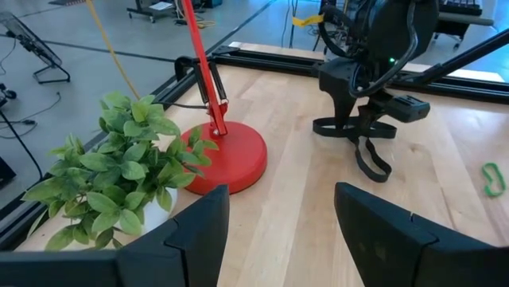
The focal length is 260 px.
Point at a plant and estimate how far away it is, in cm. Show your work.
Position in the image: (106, 180)
Opposite edges: (46, 246), (170, 120)
Apparent size = √((170 − 46)² + (246 − 120)²) = 177 px
Physical size ≈ 14.4 cm
Depth = focal length × physical size / apparent size = 260 × 14.4 / 177 = 21.2 cm
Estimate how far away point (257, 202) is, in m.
0.346
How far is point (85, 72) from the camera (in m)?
2.589
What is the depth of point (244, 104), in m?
0.534
